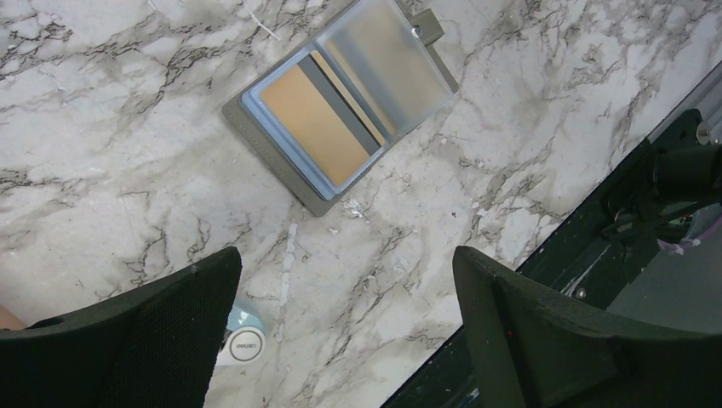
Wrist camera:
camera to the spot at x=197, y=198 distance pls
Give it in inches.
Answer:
~9.9 in
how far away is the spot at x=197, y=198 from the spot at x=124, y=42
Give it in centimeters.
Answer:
~10.6 cm
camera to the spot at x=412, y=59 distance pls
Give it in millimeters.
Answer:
~269 mm
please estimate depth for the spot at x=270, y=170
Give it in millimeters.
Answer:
~268 mm
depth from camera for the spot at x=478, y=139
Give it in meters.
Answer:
~0.339 m
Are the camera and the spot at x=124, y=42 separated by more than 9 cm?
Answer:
yes
